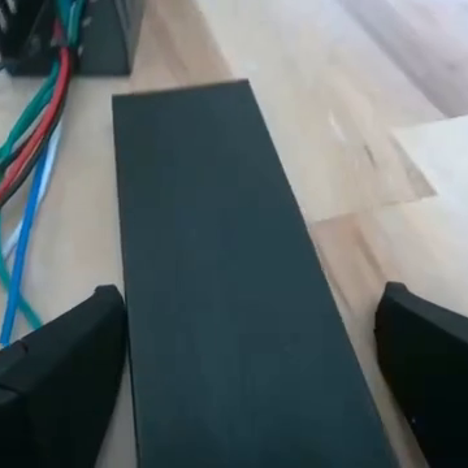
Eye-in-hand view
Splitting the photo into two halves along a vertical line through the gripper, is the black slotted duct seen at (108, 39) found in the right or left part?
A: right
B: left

B: left

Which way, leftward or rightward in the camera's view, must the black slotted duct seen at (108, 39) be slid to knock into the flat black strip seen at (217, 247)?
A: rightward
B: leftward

A: rightward

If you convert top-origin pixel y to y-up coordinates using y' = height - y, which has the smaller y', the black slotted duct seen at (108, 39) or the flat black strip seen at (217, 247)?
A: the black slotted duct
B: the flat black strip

B: the flat black strip

